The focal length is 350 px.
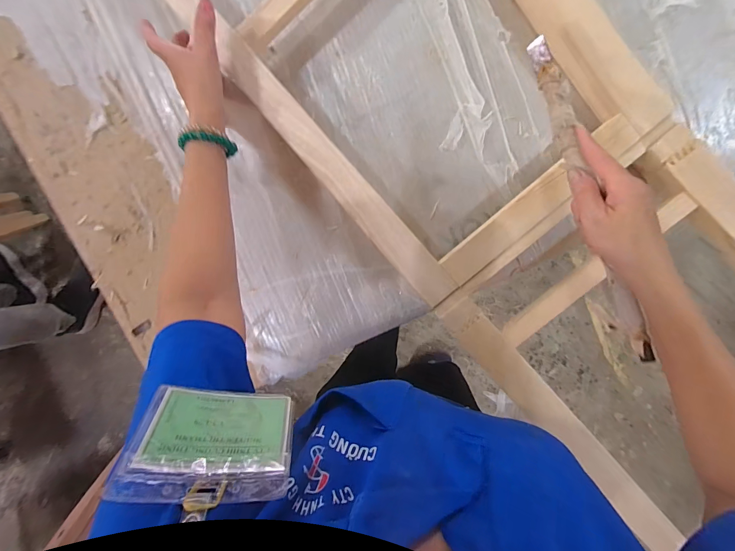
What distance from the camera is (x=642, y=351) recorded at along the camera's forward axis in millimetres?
339

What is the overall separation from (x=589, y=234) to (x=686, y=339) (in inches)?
4.64

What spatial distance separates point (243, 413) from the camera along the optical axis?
25.8 cm

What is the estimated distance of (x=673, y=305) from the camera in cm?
30.3

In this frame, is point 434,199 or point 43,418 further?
point 43,418

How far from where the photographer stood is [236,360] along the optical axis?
31.8 centimetres

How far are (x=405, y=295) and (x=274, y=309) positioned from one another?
195 mm

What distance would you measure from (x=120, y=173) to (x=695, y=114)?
786 mm

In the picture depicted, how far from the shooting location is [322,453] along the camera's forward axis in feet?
0.831

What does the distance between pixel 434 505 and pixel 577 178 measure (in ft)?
1.063

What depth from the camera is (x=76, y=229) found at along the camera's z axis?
1.639ft

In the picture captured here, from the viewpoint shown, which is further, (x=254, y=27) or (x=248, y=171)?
(x=248, y=171)

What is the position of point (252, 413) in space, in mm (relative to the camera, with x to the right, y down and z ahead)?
(-86, 103, 259)

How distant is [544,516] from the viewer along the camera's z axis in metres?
0.231

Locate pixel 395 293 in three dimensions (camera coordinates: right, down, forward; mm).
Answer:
(42, 26, 509)

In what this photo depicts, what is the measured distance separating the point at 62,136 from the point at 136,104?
0.386 ft

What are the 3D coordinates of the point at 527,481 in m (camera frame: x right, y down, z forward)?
(0.116, 0.149, 0.252)

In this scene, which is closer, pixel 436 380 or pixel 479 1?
pixel 479 1

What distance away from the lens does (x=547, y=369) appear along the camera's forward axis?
127.0 cm

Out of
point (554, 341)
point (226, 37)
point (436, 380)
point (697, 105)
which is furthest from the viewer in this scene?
point (554, 341)

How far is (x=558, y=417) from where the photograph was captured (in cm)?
44.5

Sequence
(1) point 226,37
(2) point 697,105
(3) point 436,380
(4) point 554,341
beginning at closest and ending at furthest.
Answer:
(1) point 226,37
(2) point 697,105
(3) point 436,380
(4) point 554,341

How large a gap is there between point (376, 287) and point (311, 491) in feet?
1.008
